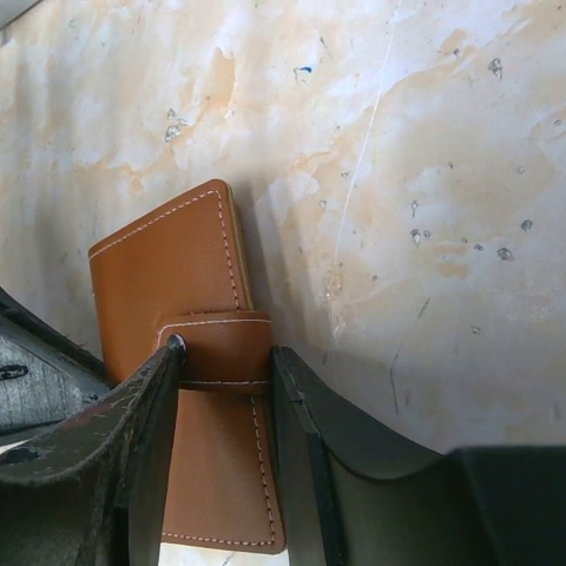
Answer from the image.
**Am I, at my fingertips, closer than 8 centimetres to the brown leather card holder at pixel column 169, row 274? Reply YES or NO.**
YES

